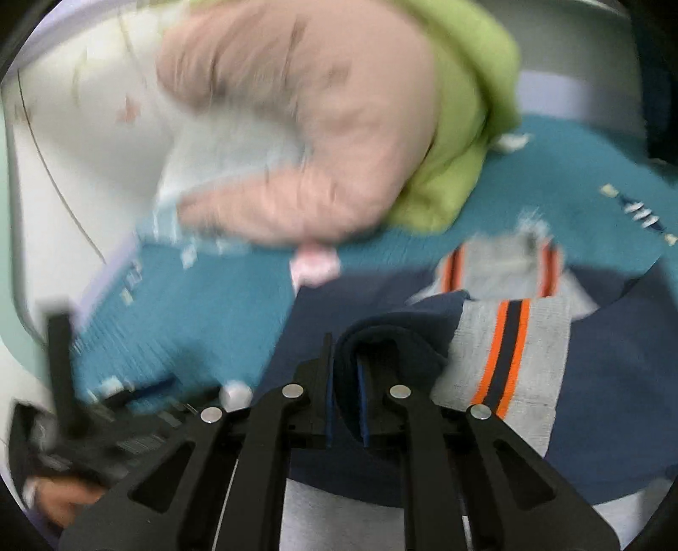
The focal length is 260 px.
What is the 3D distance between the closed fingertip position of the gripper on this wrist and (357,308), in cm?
13.0

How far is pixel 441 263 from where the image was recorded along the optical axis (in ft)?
0.848

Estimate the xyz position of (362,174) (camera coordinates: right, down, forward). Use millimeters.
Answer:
(23, -99, 240)

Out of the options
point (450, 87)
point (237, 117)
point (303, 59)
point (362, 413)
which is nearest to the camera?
point (362, 413)

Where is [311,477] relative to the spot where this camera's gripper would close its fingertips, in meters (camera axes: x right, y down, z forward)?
(-0.024, 0.126, 0.034)

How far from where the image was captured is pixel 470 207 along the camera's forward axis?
1.033 ft

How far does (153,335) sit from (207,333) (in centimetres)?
13.6

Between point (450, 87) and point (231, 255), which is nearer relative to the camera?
point (450, 87)

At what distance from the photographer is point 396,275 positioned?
0.875 ft

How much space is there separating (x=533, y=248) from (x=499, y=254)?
0.041 meters

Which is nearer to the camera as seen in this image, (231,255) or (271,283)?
(271,283)

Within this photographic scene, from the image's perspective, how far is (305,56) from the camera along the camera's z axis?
7.42 inches

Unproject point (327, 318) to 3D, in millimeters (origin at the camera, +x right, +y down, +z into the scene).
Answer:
(-12, 43, 263)

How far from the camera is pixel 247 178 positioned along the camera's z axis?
32.9 centimetres

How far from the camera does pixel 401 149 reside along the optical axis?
23.5 cm

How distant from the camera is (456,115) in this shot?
25.5 cm

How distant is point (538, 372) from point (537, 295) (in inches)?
2.97

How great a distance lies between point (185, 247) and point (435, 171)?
506 mm

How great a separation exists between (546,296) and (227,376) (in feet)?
1.092

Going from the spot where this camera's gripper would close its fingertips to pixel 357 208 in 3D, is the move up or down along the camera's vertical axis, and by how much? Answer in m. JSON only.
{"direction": "up", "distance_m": 0.104}

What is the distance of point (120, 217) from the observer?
1.795 feet

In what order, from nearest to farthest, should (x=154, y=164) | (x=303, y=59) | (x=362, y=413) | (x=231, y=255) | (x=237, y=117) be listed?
1. (x=362, y=413)
2. (x=303, y=59)
3. (x=237, y=117)
4. (x=231, y=255)
5. (x=154, y=164)

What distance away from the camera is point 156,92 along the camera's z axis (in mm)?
524

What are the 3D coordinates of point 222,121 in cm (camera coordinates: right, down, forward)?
(-18.3, -24.2, 32.7)

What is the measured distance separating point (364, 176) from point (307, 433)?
22.9 centimetres

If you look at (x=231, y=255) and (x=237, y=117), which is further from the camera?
(x=231, y=255)

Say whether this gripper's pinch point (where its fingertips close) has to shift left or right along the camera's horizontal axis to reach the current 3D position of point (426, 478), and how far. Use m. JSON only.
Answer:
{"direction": "right", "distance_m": 0.018}
